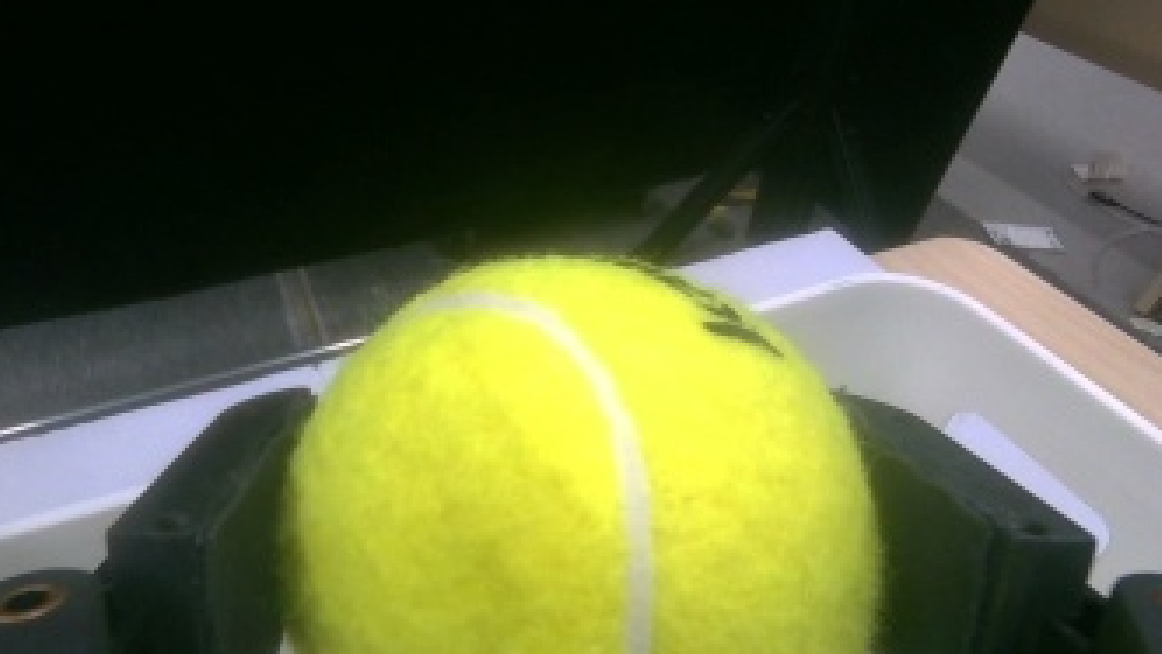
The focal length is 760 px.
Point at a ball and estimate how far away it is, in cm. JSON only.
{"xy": [582, 540], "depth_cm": 6.6}
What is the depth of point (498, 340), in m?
0.07
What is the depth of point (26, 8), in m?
0.81
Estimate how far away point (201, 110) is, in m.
0.94
